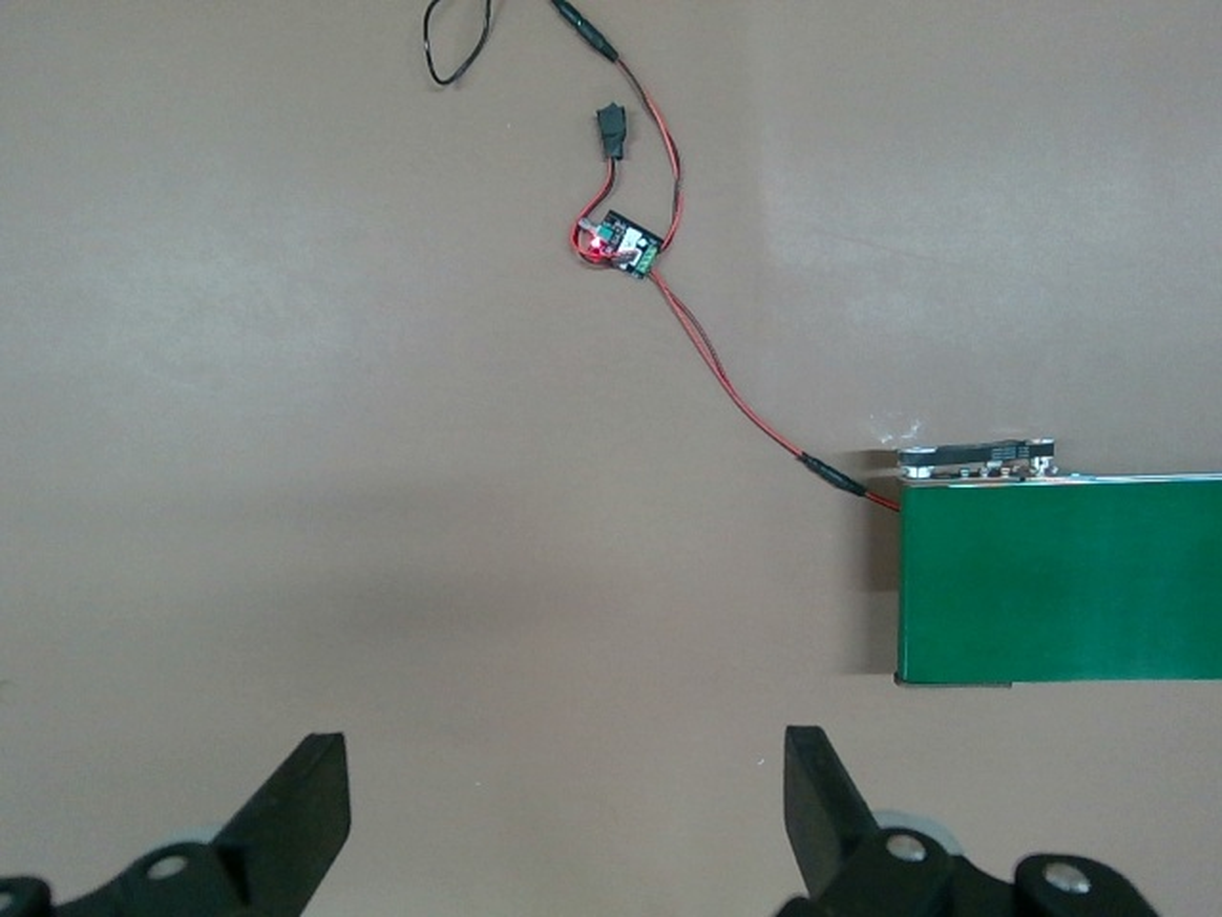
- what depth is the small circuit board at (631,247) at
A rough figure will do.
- 57 cm
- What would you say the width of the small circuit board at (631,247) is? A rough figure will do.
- 3 cm
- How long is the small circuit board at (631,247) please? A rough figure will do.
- 5 cm
